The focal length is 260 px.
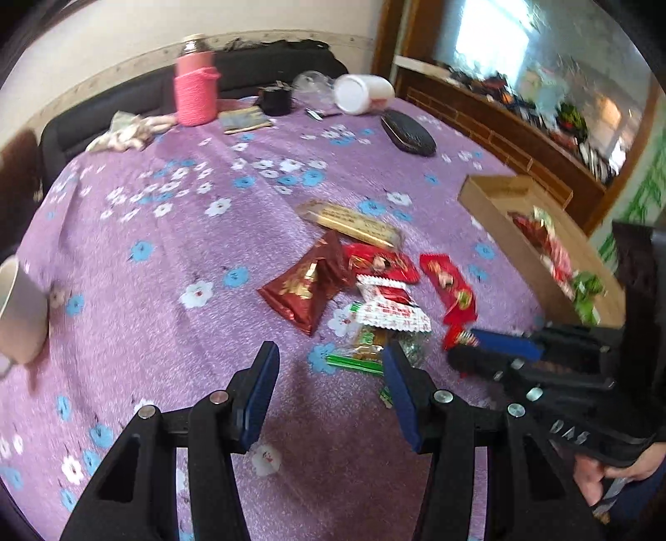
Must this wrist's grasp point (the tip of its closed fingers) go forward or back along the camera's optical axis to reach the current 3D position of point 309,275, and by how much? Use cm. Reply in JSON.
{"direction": "forward", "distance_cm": 2.9}

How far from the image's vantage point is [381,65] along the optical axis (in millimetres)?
1166

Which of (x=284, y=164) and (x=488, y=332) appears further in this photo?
(x=284, y=164)

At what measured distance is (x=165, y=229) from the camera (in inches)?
8.03

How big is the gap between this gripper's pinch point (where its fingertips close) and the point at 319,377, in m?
0.031

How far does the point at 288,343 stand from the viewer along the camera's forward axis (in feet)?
0.521

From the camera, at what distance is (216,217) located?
218 millimetres

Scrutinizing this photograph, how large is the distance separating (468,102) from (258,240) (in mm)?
1135

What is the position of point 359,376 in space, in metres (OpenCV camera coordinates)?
(0.017, 0.060, 0.151)

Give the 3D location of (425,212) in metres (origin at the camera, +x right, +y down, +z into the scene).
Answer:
(0.103, -0.074, 0.261)

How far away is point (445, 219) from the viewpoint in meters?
0.259

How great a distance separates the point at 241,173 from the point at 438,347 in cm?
26.2

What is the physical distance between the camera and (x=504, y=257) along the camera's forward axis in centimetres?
23.8

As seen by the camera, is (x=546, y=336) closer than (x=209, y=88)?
Yes

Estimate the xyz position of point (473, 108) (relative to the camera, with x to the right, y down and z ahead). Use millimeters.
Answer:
(599, -725, 781)

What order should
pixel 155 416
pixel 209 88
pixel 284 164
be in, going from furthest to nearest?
pixel 209 88, pixel 284 164, pixel 155 416

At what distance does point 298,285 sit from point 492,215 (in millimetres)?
230

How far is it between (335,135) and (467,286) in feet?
0.991

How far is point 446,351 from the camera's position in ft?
0.534

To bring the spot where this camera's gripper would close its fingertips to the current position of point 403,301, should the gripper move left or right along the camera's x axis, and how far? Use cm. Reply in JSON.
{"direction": "right", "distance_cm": 4.2}

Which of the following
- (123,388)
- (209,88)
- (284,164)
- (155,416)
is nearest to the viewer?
(155,416)

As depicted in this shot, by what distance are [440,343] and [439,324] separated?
0.054ft

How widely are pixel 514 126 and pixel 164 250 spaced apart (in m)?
1.123

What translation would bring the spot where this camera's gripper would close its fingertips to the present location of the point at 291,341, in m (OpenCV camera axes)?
(-0.026, 0.005, 0.030)

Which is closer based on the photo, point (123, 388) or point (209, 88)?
point (123, 388)

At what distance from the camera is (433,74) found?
89.2cm

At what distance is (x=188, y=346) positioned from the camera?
147mm
